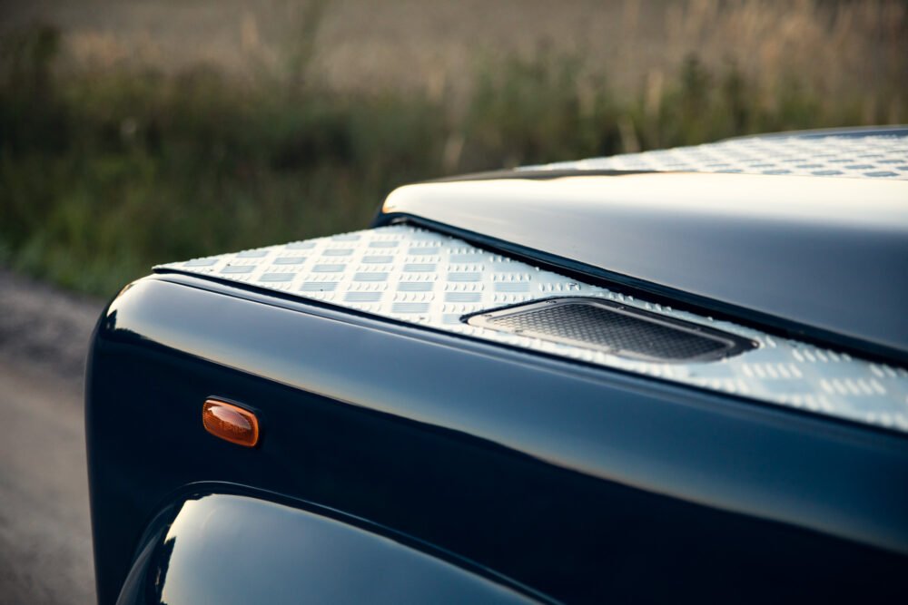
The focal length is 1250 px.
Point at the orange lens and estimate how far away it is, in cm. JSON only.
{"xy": [231, 423], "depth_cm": 114.4}
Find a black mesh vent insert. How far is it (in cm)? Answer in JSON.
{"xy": [615, 330], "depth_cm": 108.6}
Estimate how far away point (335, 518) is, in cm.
108.3
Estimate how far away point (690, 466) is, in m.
0.934
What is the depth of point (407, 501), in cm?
104.4
